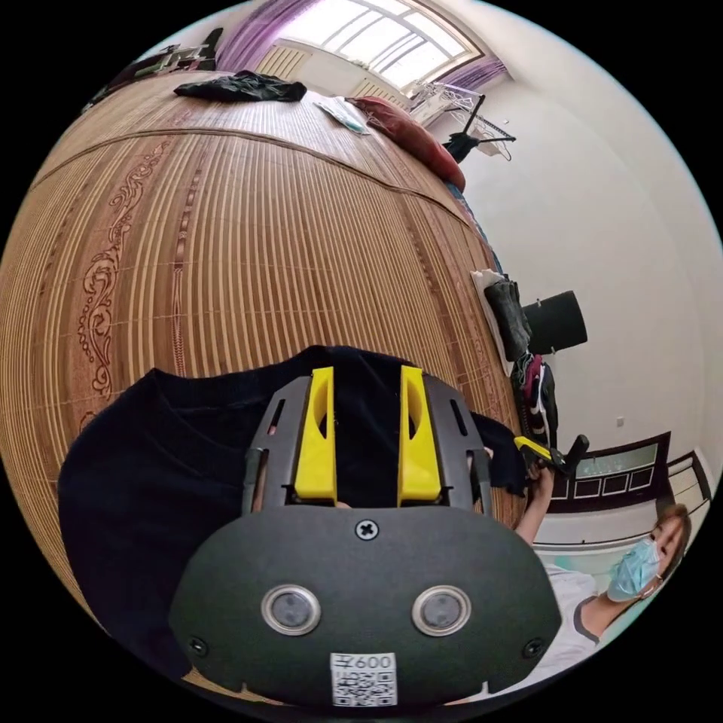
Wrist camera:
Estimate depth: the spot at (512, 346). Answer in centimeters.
~56.7 centimeters
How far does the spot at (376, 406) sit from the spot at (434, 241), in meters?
~0.488 meters
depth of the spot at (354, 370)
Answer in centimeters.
~27.5 centimeters
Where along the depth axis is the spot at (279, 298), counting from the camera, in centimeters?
~23.9 centimeters
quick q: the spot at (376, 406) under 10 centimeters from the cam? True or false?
false
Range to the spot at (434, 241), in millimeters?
~505 millimeters
